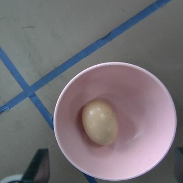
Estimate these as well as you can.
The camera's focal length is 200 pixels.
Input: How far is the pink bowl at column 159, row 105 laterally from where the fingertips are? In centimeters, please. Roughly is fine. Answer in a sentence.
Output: Centering the tool tip on the pink bowl at column 159, row 105 calls for a sideways translation of 6 centimeters to the right.
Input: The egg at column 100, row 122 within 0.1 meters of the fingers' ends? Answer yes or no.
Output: Yes.
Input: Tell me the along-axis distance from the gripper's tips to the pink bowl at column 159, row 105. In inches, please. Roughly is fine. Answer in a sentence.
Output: Along the tool axis, the pink bowl at column 159, row 105 sits beyond the tool tip by 3 inches.
